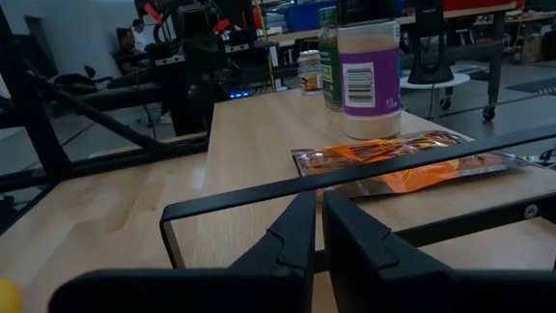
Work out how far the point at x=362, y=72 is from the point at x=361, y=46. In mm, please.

19

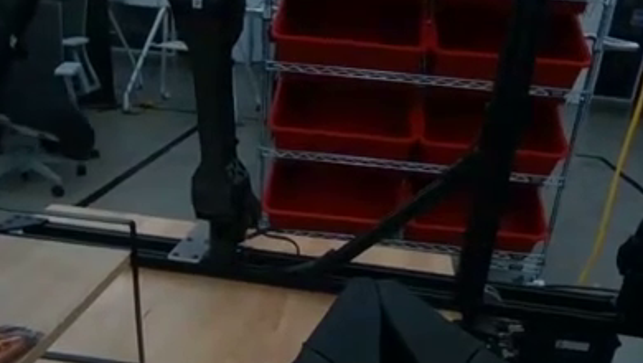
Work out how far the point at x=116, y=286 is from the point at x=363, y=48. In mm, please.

1359

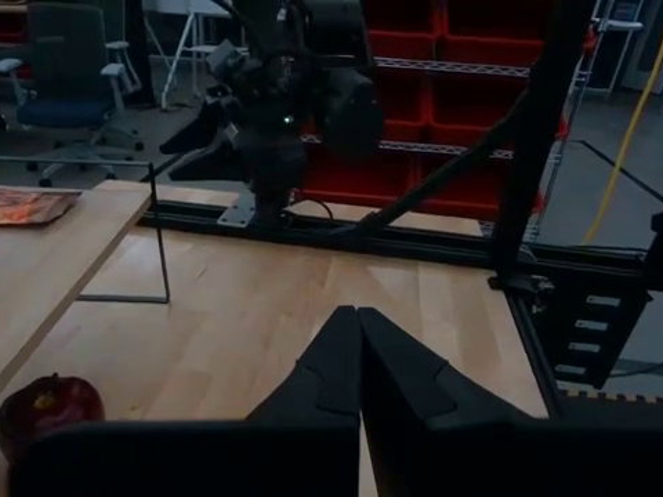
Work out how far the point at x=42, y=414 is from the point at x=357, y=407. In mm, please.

345

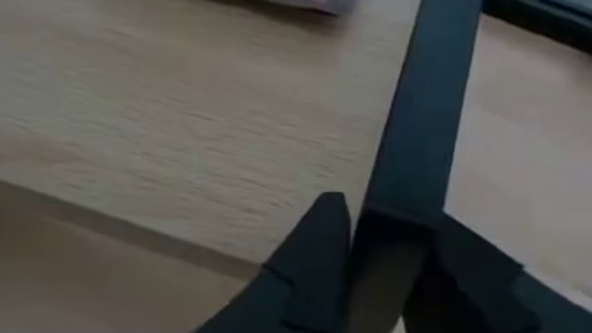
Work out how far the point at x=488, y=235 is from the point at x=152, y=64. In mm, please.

200

